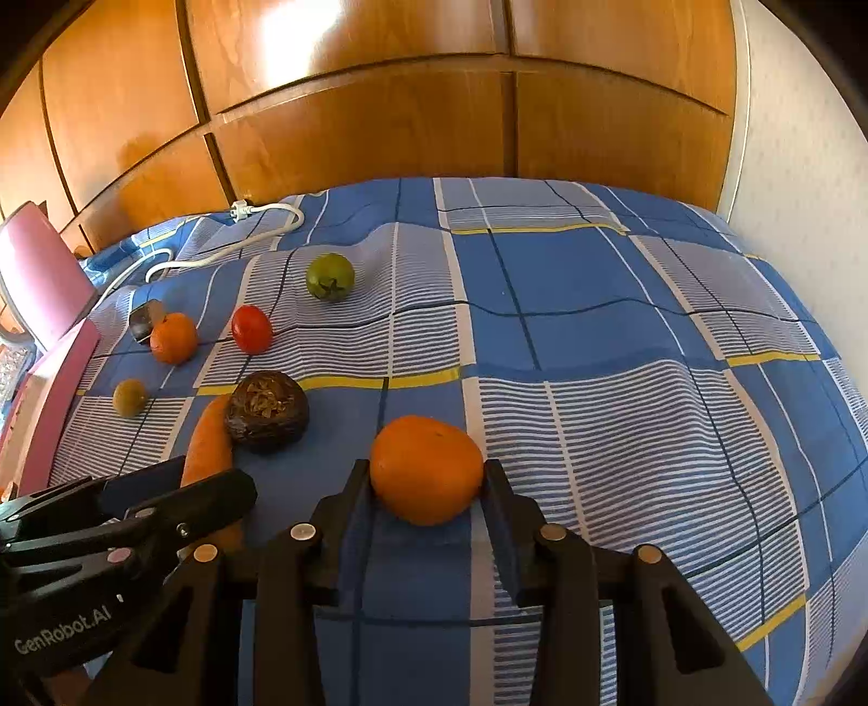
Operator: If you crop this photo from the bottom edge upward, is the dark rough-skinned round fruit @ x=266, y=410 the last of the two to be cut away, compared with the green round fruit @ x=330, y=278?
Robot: no
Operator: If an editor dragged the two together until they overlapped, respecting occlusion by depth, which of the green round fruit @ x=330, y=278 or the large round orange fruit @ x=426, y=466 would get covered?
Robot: the green round fruit
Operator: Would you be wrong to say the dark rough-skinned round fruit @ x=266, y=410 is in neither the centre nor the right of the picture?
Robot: no
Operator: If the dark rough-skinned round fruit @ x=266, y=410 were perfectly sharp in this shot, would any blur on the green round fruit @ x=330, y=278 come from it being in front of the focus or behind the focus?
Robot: behind the focus
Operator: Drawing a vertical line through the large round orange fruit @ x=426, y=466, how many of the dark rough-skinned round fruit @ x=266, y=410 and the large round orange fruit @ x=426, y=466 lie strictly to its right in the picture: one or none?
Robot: none
